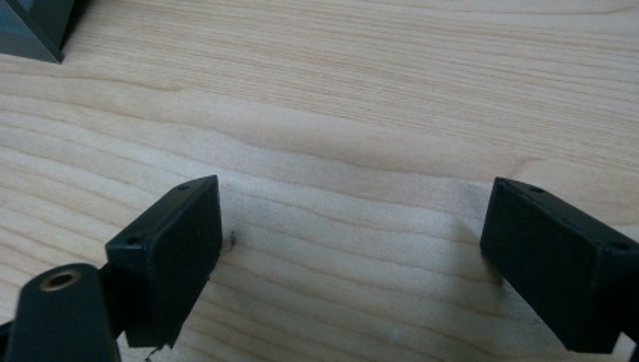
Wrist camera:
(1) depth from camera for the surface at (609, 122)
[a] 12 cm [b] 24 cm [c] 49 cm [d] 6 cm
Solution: a
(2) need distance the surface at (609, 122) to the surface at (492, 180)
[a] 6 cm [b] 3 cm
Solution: a
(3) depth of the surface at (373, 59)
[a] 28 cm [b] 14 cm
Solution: b
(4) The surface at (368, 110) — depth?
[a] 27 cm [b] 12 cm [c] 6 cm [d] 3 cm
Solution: b
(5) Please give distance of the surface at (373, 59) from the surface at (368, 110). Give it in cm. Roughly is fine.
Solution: 3 cm
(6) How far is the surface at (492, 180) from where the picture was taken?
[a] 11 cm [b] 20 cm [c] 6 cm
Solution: a
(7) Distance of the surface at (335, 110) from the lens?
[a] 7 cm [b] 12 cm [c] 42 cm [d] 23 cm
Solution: b
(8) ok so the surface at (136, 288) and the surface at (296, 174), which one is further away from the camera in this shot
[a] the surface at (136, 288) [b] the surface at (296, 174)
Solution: b
